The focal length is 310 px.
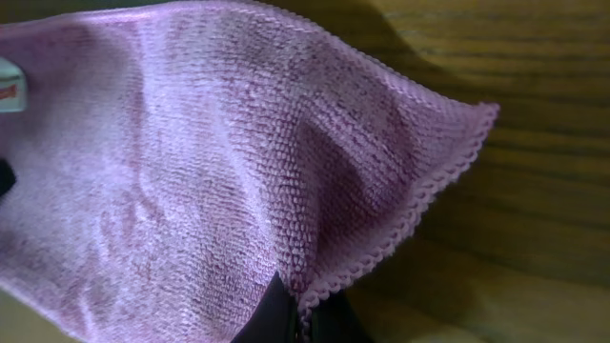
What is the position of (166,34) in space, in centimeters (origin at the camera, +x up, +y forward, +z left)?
(5.8, 13.2, 5.9)

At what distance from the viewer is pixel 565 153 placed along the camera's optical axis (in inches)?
3.41

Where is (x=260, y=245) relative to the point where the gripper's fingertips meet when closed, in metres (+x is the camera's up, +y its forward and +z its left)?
(0.006, 0.026, 0.016)

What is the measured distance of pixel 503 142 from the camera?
0.303 feet

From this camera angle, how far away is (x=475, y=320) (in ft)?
0.324

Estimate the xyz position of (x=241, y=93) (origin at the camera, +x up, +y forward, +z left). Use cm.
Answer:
(2.7, 11.1, 2.2)

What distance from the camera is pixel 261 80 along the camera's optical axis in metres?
0.109

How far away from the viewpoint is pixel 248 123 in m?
0.109

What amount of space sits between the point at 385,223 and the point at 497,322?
46 mm

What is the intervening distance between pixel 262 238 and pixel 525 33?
0.108 m

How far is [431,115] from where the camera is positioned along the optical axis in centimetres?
9.7

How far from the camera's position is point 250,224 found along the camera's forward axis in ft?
0.401

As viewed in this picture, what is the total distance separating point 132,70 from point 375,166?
0.398ft

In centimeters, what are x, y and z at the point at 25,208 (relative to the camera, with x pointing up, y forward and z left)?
(-2.2, 17.7, 16.0)

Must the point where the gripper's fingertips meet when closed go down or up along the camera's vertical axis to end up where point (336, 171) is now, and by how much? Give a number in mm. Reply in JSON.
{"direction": "up", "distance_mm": 34}

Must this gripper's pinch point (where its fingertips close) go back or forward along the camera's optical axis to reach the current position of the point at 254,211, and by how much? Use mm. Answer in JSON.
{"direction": "forward", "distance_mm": 25}

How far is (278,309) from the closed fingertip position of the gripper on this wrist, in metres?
0.028

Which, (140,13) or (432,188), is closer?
(432,188)

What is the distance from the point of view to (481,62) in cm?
9.3

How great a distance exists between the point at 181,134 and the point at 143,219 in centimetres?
4.5

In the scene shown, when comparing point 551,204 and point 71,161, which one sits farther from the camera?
point 71,161

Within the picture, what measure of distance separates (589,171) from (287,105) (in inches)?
3.55

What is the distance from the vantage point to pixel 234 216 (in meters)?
0.125

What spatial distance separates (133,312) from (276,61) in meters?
0.130

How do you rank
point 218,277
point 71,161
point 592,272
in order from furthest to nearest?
point 71,161 → point 218,277 → point 592,272

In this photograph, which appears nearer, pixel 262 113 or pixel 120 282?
pixel 262 113

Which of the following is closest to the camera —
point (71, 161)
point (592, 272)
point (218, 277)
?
point (592, 272)
